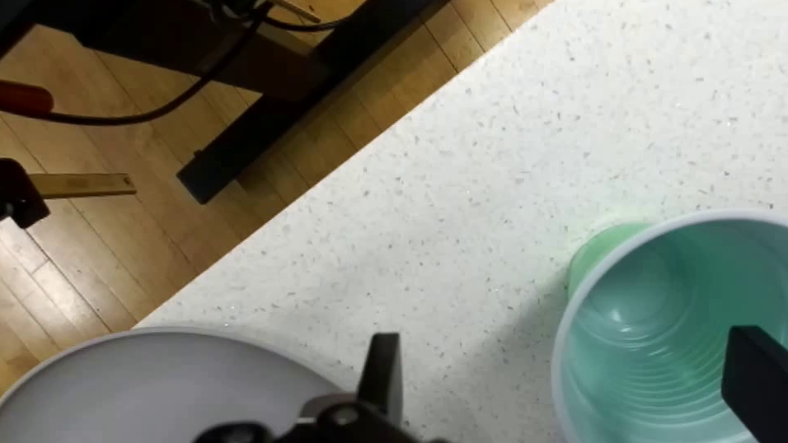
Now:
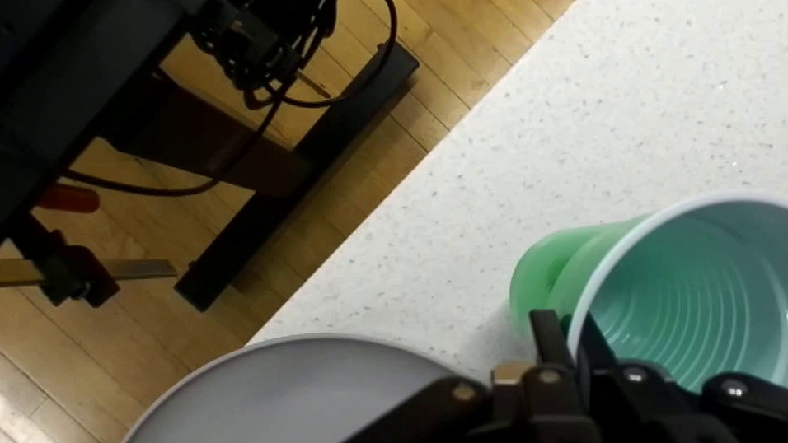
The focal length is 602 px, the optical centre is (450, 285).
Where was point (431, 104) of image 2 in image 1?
[471, 21]
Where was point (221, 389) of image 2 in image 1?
[107, 363]
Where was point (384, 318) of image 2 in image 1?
[292, 319]
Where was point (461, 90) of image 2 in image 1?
[506, 9]
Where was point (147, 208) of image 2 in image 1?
[160, 85]
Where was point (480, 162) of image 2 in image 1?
[423, 166]
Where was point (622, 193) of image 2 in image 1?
[581, 231]
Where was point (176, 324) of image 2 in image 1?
[178, 210]
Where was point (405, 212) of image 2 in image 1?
[329, 207]
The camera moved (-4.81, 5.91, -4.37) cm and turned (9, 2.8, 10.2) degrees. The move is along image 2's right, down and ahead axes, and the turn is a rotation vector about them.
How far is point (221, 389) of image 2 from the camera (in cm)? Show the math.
Same point in image 1: (107, 363)
Lens distortion: small
With the camera's turn undone = (107, 363) rotated by (-9, -2.8, -10.2) degrees = (81, 533)
Parallax in y = 533 − 389 = 144 px
Pixels from centre = 533 − 285 = 248 px
Depth = (focal length × move down − pixels from centre × move ahead) / parallax = (602 × 5.91 − 248 × (-4.37)) / 144 = (3557.82 − (-1083.76)) / 144 = 4641.58 / 144 = 32.2 cm
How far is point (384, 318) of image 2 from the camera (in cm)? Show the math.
Same point in image 1: (292, 319)
Lens distortion: small
With the camera's turn undone = (292, 319) rotated by (-9, -2.8, -10.2) degrees = (273, 448)
Parallax in y = 448 − 318 = 130 px
Pixels from centre = 448 − 285 = 163 px
Depth = (focal length × move down − pixels from centre × move ahead) / parallax = (602 × 5.91 − 163 × (-4.37)) / 130 = (3557.82 − (-712.31)) / 130 = 4270.13 / 130 = 32.8 cm
